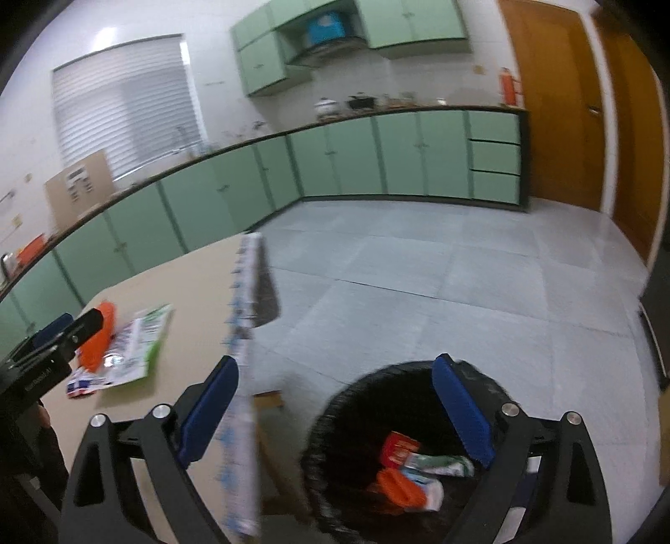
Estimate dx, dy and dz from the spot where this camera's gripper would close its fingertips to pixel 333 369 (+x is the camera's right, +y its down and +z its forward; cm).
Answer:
(-0.9, 24.1, 68.5)

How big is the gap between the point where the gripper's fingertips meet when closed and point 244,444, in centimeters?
10.8

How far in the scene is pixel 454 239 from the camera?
1.354 meters

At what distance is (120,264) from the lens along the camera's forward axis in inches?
48.82

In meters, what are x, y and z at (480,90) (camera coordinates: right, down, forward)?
(1.269, -1.714, 1.496)

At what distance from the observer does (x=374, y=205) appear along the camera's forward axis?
6.751 feet

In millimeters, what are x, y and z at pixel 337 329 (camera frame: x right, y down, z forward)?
(8, 169, 972)

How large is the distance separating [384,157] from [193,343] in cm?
204.9

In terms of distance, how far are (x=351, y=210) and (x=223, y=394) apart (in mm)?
2092

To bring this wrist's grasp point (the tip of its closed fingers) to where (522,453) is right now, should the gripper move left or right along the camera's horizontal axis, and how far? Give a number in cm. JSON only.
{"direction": "right", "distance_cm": 4.9}

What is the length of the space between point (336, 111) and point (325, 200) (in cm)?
93.6

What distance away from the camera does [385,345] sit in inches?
33.76

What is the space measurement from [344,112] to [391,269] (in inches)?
78.30

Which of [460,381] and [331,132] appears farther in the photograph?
[331,132]

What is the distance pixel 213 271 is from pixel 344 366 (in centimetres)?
56.0

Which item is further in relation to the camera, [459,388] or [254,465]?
[254,465]

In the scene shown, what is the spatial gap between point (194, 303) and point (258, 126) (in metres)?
2.931

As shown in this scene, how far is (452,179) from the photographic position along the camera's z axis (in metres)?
1.694

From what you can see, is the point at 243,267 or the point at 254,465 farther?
the point at 243,267

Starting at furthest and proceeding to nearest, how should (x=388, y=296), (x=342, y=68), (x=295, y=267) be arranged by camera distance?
(x=342, y=68) → (x=295, y=267) → (x=388, y=296)

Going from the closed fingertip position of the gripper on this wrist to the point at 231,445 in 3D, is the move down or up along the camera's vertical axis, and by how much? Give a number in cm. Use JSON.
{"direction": "down", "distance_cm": 8.3}

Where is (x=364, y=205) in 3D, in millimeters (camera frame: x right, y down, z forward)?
(249, -676, 2110)

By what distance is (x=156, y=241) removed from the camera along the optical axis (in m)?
1.443

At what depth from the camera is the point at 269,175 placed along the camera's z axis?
7.124 ft

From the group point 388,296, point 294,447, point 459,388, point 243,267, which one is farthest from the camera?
point 388,296

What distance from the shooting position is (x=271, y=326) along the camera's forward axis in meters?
1.054

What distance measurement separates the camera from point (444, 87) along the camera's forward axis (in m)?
1.655
